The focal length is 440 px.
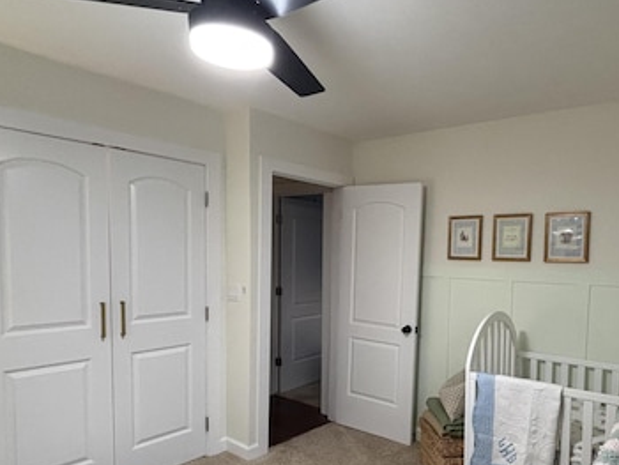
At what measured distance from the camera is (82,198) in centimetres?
266

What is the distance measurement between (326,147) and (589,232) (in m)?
1.97

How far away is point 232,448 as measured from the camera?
3.04 metres

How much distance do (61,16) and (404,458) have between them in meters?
2.93

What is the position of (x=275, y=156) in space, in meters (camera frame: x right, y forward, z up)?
(-0.17, 3.14, 0.48)

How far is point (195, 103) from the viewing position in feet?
10.1

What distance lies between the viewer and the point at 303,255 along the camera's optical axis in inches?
188

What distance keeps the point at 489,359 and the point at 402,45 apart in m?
1.70

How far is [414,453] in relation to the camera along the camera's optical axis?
282cm

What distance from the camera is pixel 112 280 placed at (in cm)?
273

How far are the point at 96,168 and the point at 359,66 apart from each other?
1514 millimetres

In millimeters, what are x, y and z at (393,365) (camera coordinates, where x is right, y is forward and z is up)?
(656, 3150, -1015)

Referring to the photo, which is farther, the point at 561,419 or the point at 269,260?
the point at 269,260

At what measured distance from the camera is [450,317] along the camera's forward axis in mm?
2998

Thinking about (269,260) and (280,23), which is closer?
(280,23)

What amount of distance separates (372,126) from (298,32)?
4.42ft

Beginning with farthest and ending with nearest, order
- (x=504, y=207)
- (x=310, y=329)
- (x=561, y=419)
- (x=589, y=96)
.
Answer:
1. (x=310, y=329)
2. (x=504, y=207)
3. (x=589, y=96)
4. (x=561, y=419)

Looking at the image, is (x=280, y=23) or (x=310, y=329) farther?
(x=310, y=329)

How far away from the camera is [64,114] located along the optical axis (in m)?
2.64

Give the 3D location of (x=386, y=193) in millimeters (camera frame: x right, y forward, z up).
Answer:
(615, 3292, 272)

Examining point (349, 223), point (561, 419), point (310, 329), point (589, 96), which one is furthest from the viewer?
point (310, 329)

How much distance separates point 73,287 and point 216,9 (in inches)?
70.9

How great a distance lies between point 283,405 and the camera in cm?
407
